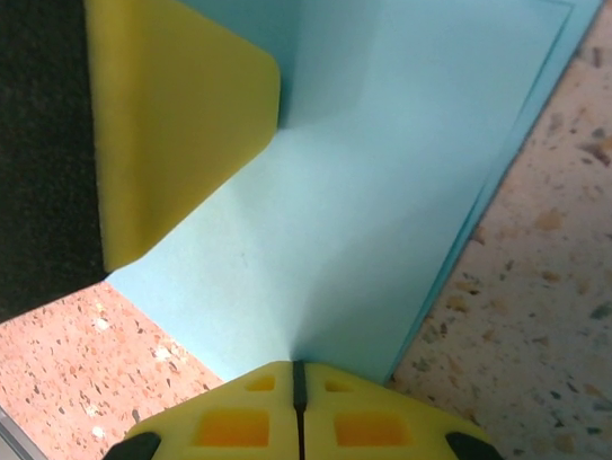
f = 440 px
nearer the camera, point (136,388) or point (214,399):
point (214,399)
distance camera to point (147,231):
6 centimetres
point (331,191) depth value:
8 centimetres
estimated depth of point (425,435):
6 centimetres
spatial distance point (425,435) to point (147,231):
5 centimetres
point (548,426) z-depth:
7 centimetres
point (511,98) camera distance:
6 centimetres
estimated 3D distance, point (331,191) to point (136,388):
9 centimetres
